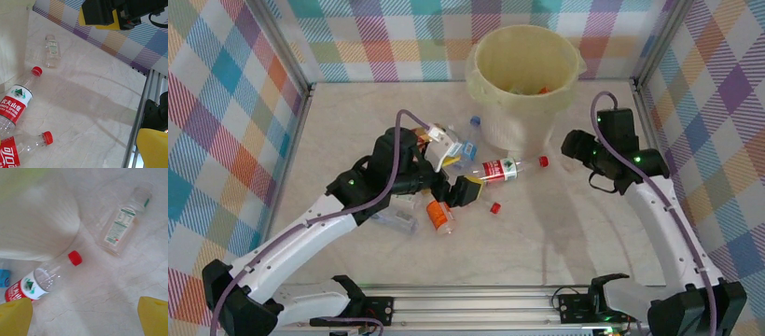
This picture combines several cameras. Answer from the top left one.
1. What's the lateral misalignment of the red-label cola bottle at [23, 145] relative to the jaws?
Approximately 0.099 metres left.
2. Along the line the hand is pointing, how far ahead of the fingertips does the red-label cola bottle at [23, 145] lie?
0.150 metres from the fingertips.
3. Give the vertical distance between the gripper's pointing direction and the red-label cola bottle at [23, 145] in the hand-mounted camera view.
0.188 metres down in the wrist view.
